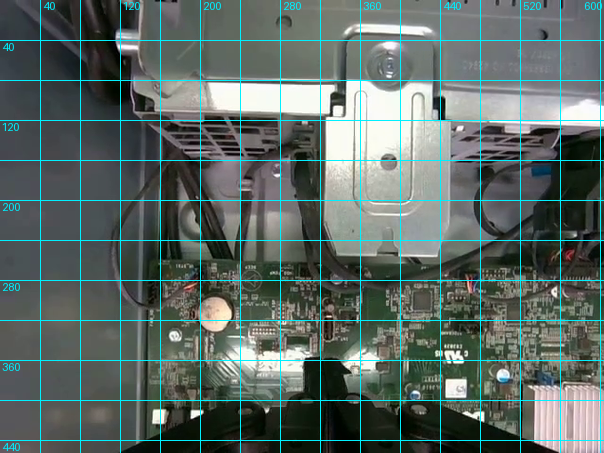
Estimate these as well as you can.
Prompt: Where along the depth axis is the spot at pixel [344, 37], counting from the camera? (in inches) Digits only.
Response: 5.6

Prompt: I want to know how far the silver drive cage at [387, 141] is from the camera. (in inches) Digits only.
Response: 5.6

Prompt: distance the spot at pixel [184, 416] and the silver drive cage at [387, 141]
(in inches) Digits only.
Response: 7.1

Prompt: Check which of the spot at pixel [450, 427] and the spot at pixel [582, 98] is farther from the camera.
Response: spot at pixel [582, 98]

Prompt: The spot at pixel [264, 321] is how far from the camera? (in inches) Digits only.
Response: 8.7

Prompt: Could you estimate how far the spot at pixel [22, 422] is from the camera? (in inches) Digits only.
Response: 4.6

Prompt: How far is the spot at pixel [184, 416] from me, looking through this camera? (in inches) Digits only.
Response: 8.2

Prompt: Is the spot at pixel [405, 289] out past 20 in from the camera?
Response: no

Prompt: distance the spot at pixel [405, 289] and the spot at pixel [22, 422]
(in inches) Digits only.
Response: 7.4

